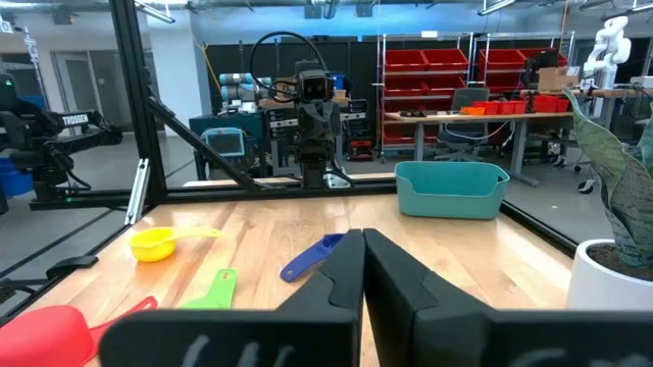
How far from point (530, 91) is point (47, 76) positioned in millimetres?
6022

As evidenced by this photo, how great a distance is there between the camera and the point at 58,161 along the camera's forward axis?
717 mm

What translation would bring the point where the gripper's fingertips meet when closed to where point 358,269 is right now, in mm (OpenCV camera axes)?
(-4, 1, -34)

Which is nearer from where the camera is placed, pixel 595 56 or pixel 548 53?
pixel 595 56

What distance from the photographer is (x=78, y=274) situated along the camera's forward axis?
1.508 feet

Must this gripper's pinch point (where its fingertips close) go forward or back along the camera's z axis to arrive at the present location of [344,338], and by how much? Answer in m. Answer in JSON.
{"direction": "back", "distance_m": 0.074}

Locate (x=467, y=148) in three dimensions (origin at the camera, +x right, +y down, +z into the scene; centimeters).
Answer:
(173.3, -44.3, 407.9)

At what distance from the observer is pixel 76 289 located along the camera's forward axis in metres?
0.427

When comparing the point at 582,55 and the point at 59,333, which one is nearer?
the point at 59,333

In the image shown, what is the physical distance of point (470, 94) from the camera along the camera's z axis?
386.8 centimetres

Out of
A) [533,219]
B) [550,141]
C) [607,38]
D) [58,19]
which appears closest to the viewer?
[533,219]

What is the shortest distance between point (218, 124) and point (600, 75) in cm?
339.7

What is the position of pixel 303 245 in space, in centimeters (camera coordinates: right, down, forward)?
(-3.9, 9.8, 53.0)

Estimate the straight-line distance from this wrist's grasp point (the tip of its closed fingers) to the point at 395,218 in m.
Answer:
0.525

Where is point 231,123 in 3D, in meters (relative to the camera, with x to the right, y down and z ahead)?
(-0.783, -0.488, 2.668)

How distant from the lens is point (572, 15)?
14.650ft

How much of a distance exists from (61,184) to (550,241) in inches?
38.37

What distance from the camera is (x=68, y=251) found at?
2.361 metres

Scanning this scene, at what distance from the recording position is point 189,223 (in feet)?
2.065

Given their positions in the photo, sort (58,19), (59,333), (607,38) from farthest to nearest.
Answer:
(58,19), (607,38), (59,333)

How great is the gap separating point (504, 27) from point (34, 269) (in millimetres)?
5815

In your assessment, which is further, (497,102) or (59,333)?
(497,102)

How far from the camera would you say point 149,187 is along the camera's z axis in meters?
0.709

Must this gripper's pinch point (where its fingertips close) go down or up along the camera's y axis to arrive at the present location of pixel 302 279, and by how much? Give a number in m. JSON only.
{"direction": "down", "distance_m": 0.107}

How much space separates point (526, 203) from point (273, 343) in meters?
3.327

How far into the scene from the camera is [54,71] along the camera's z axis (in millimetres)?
4460

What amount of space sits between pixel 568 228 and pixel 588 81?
1.586m
